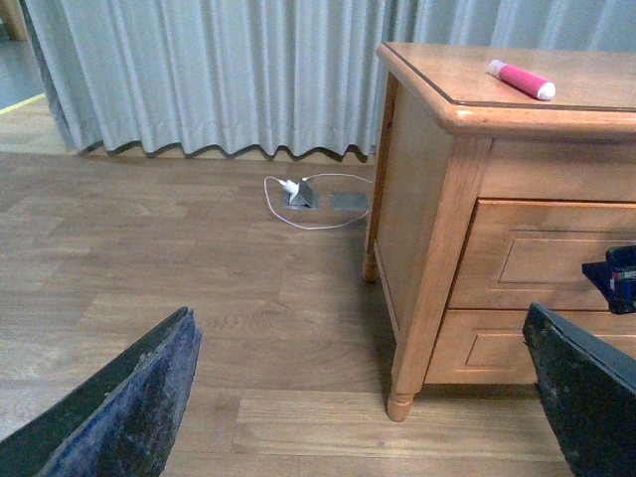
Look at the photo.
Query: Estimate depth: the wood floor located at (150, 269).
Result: 98 centimeters.
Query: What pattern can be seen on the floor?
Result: The floor has a wood-grain pattern with long, straight seams between the planks.
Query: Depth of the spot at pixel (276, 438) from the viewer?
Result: The camera is 63 centimeters from the spot at pixel (276, 438).
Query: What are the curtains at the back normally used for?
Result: Blocking light and giving privacy
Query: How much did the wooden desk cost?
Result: I can't tell the desk's price from the photo.
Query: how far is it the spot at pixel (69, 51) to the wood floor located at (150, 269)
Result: Around 93 centimeters.
